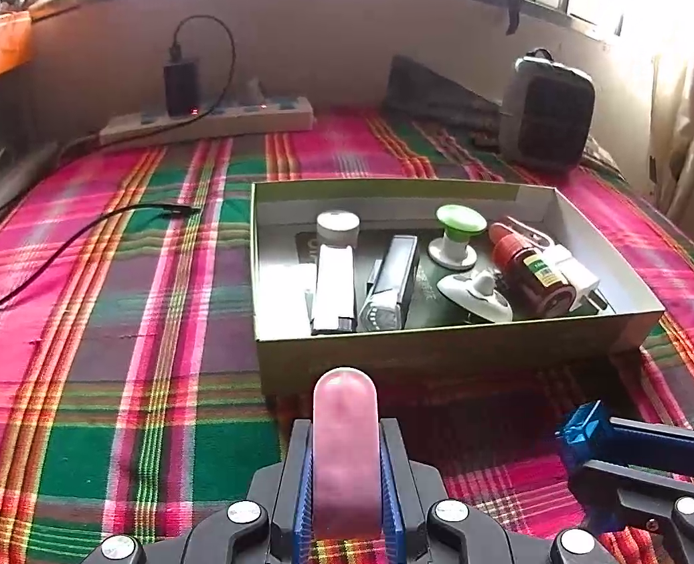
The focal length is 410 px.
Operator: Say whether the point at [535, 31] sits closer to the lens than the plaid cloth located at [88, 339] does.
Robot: No
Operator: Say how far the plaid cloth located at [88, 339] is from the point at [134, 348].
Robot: 3.2 centimeters
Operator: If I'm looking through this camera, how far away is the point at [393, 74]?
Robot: 53.6 centimeters
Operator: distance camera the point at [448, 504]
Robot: 7.6 centimeters
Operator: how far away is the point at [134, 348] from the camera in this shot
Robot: 19.4 centimeters
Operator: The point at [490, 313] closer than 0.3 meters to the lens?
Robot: Yes
